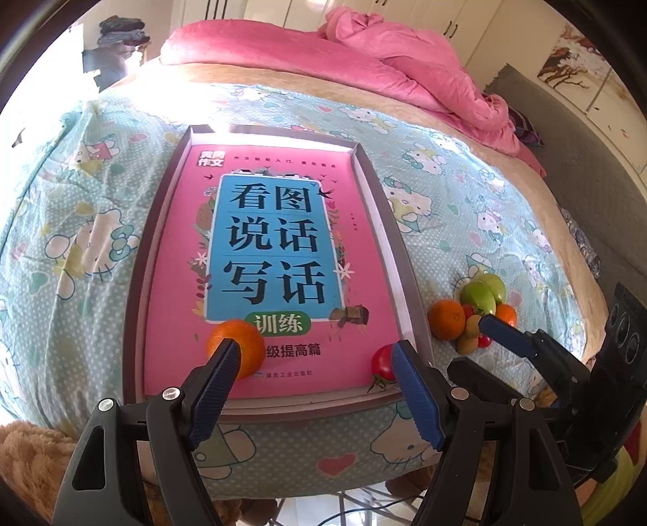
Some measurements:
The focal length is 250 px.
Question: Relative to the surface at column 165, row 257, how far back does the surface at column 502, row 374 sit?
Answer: 0.041 meters

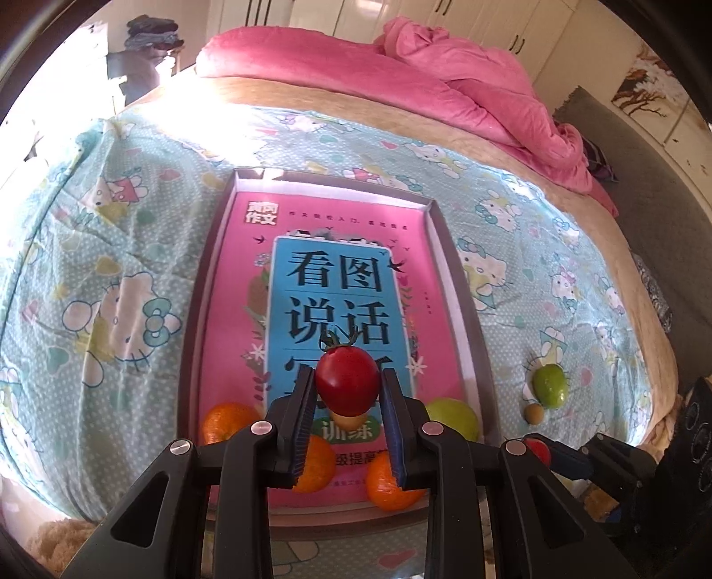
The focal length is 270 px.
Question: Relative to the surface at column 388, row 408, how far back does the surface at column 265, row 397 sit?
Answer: 0.081 meters

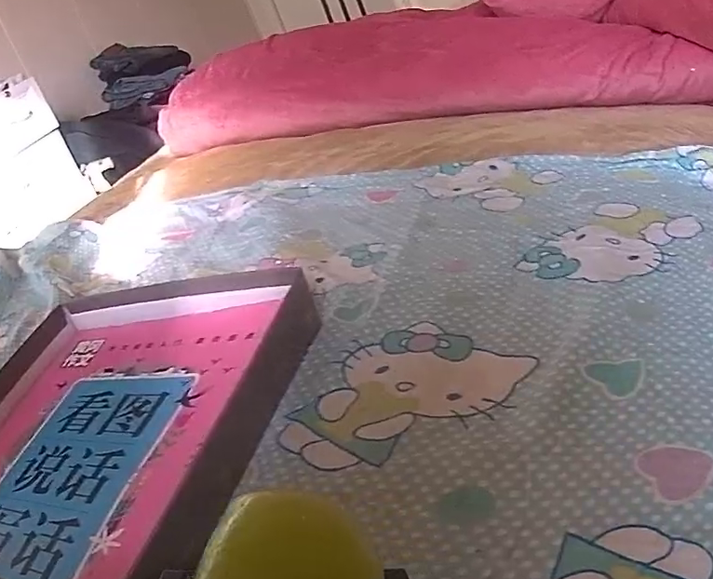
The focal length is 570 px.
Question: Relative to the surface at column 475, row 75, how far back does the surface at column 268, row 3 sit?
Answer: 2.510 meters

